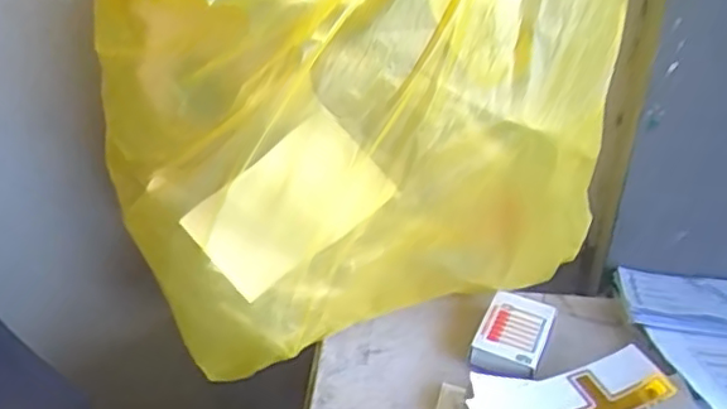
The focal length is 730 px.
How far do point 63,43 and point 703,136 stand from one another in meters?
0.440

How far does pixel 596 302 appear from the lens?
462mm

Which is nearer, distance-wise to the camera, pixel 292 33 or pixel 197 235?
pixel 292 33

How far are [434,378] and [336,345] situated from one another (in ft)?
0.195

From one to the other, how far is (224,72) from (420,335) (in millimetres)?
192

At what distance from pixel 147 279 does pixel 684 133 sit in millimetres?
443

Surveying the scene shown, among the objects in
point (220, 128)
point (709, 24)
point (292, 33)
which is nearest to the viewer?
point (292, 33)

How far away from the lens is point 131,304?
64.8 centimetres

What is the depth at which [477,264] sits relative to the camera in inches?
16.20

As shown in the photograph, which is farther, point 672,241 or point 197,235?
point 672,241

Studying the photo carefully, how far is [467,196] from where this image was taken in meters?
0.374

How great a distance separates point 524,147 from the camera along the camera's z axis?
0.362 m

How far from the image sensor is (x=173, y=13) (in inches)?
13.01

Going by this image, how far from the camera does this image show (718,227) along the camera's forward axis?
0.486 meters

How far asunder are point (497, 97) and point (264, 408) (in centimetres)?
41.7

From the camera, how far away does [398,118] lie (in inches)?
14.09

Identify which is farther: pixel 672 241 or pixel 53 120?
pixel 53 120

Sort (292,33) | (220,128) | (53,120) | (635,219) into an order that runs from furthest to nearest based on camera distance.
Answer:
(53,120)
(635,219)
(220,128)
(292,33)

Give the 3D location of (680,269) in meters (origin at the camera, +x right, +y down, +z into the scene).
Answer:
(0.215, 0.044, 0.498)

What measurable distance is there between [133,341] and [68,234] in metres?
0.121

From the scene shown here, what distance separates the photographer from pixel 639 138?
0.472 m

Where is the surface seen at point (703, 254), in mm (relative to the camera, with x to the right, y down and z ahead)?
(228, 33, 494)

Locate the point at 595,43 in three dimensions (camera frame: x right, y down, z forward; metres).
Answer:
(0.113, -0.078, 0.357)
